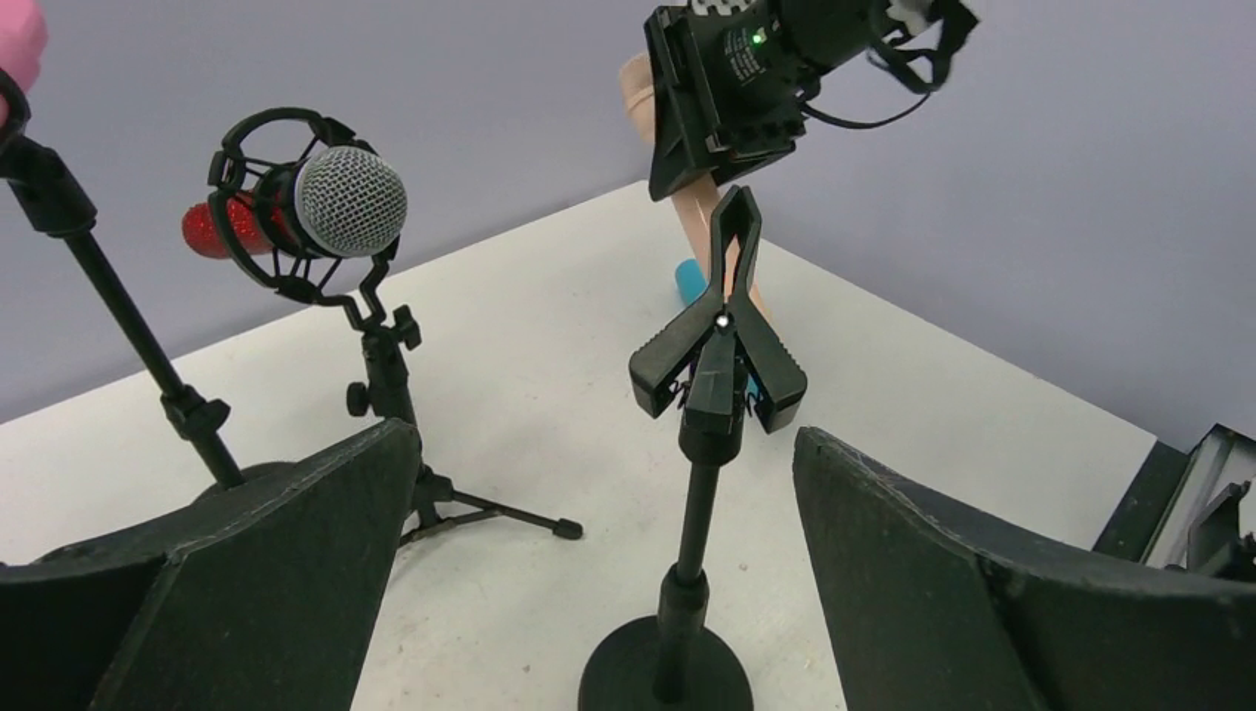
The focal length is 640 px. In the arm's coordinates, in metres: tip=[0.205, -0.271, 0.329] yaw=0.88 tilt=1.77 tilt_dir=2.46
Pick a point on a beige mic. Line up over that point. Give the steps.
Beige mic: at (695, 200)
Spot straight below the gripper: below the picture
Gap right in the picture ~ 0.055 m
Gap up in the picture ~ 0.319 m
Picture right, in the arm's axes = (cos(yaw), sin(yaw)) = (cos(0.88), sin(0.88)) = (0.637, 0.771)
Picture up, in the arm's axes = (-sin(yaw), cos(yaw)) = (-0.771, 0.637)
Move = gap right * picture right + gap up * picture up = 0.055 * (0.637, 0.771) + 0.319 * (-0.771, 0.637) = (-0.211, 0.246) m
New position = tip + move = (0.205, -0.271) + (-0.211, 0.246) = (-0.006, -0.025) m
Length of the move = sqrt((-0.211)**2 + 0.246**2) = 0.324 m
Already lined up (within 0.02 m)? 0.324 >= 0.02, so no
